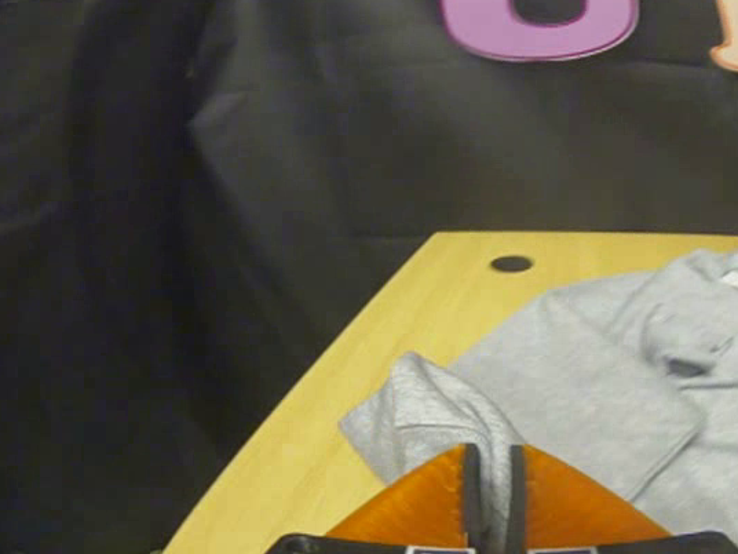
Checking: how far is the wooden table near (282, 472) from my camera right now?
26.4cm

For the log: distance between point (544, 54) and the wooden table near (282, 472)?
57.4cm

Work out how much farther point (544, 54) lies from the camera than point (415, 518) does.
37.4cm

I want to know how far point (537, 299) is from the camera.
39.3cm

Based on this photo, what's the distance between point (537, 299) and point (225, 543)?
35.1cm

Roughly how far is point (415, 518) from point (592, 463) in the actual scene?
16.8cm

